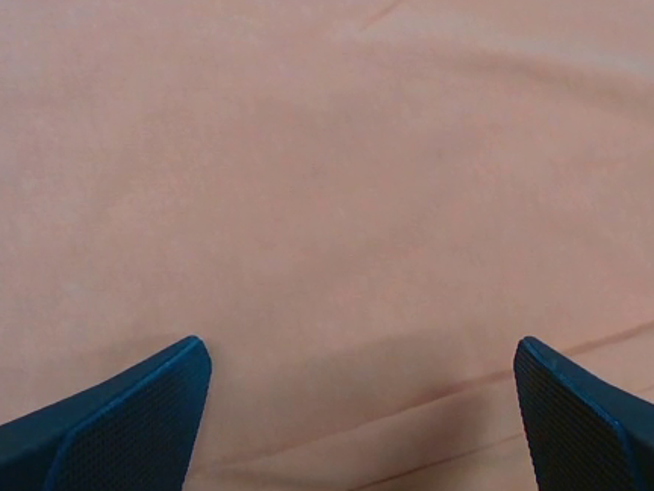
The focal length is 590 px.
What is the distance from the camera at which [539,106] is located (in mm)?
200

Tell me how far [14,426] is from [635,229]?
185 mm

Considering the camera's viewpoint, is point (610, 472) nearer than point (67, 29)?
Yes

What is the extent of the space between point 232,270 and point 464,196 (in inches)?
2.94

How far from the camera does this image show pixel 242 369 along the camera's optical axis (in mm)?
157

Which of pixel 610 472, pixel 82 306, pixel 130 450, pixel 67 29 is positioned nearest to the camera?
pixel 610 472

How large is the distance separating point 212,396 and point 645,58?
0.197m

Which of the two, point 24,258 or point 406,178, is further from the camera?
point 406,178

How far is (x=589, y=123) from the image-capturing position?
0.202 m

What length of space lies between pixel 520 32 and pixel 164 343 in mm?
159

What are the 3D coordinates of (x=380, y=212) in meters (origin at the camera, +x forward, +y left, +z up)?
(0.177, -0.016, 0.010)

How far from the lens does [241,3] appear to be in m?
0.190

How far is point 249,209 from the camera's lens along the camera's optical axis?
0.170 meters

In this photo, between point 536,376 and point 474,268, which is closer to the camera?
point 536,376

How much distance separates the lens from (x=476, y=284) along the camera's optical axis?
0.176 m

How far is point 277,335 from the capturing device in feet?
0.529

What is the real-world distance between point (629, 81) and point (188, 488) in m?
0.200

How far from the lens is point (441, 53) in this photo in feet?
0.653

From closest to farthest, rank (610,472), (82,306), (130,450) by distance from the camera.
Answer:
(610,472) < (130,450) < (82,306)

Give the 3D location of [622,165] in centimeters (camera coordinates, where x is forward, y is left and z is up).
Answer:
(20.0, -10.4, 2.8)

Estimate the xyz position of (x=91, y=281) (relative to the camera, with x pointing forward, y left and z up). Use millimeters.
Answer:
(157, 60, -9)

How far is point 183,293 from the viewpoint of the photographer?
0.525 feet

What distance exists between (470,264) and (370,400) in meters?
0.051
